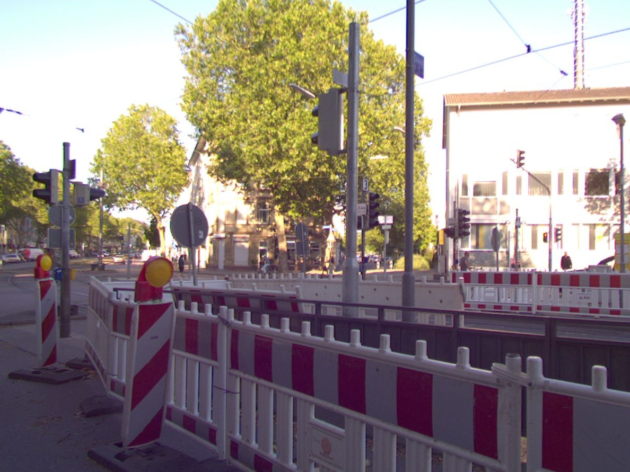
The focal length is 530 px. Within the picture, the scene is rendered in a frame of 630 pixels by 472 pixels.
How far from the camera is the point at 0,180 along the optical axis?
70708mm

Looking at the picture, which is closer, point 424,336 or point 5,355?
point 5,355

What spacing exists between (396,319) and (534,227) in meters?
34.3

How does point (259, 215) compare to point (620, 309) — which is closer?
point (620, 309)

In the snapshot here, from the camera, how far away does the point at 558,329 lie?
11.1 m

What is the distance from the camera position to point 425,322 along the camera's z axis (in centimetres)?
603

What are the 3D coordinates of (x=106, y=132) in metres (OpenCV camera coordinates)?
(-26.12, -12.66, 67.51)

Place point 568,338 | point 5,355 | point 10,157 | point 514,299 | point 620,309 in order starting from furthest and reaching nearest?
point 10,157 → point 514,299 → point 620,309 → point 568,338 → point 5,355

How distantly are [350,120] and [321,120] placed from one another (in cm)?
31

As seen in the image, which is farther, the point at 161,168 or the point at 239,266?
the point at 161,168

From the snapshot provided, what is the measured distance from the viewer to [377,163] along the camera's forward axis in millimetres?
43171

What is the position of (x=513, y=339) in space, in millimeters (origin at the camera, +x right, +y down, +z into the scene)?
(3609, 1826, 9463)

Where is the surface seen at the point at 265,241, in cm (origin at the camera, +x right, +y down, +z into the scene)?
(-492, 59, 5376)

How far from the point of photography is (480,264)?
1477 inches

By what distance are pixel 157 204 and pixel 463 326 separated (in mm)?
64209

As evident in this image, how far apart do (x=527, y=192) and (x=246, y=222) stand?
91.3 ft

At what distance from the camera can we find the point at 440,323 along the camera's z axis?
5.89m

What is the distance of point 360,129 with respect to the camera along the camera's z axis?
5004mm

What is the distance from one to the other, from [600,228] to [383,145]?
18322 mm

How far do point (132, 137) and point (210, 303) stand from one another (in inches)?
2371

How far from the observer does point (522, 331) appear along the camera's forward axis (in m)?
10.9

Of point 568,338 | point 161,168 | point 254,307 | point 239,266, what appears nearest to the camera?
point 254,307

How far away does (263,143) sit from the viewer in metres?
38.2
